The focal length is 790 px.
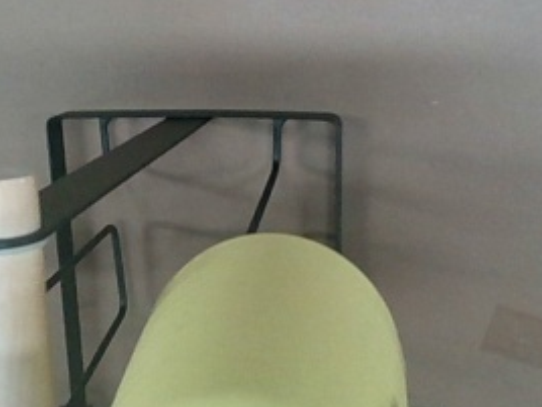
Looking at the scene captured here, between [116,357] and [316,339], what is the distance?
0.821 feet

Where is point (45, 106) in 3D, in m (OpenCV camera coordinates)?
(-0.102, -0.045, 0.360)

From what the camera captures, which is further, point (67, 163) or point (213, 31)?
point (67, 163)

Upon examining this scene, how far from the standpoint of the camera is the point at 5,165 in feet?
1.219

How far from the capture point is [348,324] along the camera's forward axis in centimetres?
17.0

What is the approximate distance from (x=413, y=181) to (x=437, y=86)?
0.043 m

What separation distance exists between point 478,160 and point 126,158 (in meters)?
0.152

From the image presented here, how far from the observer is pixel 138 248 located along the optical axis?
370mm

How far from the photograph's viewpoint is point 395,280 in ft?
1.162

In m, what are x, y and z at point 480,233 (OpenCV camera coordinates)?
(0.092, 0.013, 0.341)

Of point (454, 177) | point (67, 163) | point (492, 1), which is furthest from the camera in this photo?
point (67, 163)

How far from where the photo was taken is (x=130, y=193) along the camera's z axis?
0.363 meters

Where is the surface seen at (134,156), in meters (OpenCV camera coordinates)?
(-0.047, -0.017, 0.276)

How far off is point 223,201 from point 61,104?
86mm

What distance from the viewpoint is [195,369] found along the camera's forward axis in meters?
0.145

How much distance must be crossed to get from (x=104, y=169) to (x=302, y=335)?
11.8 cm

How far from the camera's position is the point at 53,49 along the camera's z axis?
1.154 feet

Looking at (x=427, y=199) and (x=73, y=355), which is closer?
(x=427, y=199)

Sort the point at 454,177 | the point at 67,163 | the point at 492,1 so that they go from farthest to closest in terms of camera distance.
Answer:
1. the point at 67,163
2. the point at 454,177
3. the point at 492,1

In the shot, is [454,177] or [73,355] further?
[73,355]

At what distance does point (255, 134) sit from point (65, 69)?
91mm

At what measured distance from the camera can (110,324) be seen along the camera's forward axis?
384 millimetres

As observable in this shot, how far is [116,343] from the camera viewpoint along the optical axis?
0.386 m
